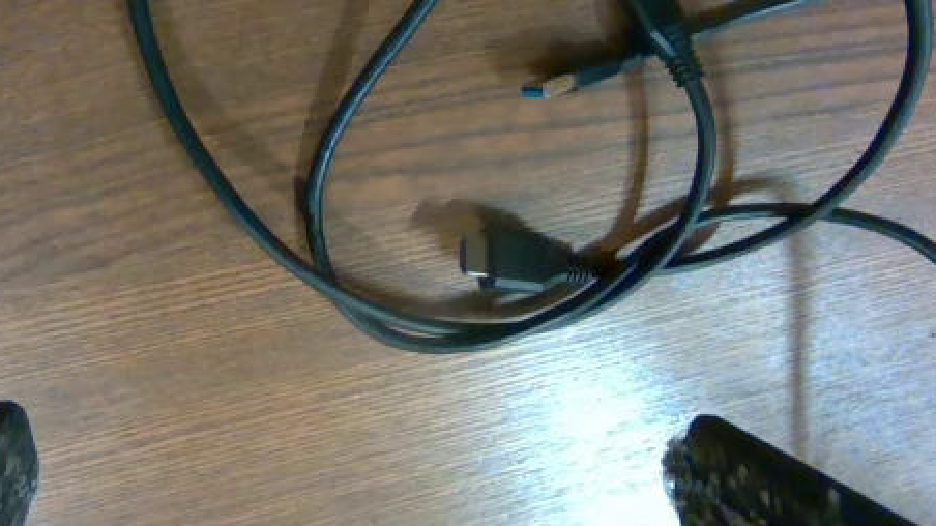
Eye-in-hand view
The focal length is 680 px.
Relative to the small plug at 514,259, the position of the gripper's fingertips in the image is lower.
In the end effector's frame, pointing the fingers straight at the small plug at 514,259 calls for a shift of 0.05 m to the right and 0.04 m down.
